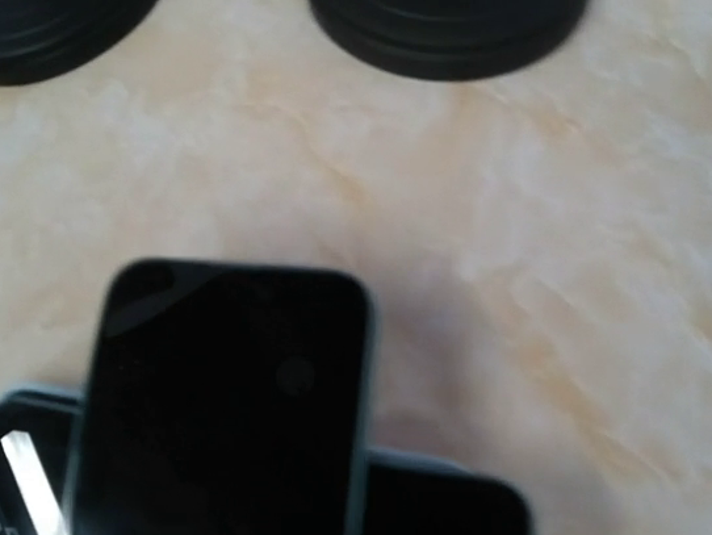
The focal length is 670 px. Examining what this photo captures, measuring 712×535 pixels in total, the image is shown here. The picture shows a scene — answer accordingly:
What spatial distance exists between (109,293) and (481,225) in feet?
0.369

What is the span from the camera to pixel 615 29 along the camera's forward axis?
234 mm

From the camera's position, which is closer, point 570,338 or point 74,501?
point 74,501

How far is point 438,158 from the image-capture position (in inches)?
8.62

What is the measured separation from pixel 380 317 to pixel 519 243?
4.9 centimetres

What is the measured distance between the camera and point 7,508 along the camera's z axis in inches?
6.39

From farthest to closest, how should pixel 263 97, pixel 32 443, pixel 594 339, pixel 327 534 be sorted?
pixel 263 97, pixel 594 339, pixel 32 443, pixel 327 534

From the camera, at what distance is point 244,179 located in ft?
0.733

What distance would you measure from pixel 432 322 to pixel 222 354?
69mm

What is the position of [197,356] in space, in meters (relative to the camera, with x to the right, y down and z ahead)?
(-0.037, 0.021, 0.155)

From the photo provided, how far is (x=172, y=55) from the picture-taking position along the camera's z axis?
0.249m

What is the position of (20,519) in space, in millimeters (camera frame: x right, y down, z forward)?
(-89, 66, 160)

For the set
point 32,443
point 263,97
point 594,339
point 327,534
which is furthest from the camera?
point 263,97

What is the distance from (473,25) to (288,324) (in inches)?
5.26

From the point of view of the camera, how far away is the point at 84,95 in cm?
24.7

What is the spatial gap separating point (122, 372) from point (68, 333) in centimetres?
6.4

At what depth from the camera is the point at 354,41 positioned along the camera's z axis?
0.772 ft

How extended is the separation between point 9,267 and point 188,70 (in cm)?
9.8

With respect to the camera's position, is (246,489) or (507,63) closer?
(246,489)

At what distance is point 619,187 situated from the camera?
0.209 meters

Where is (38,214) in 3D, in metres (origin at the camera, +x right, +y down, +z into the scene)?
(-0.114, -0.019, 0.228)

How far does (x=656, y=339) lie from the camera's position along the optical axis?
18.8 centimetres
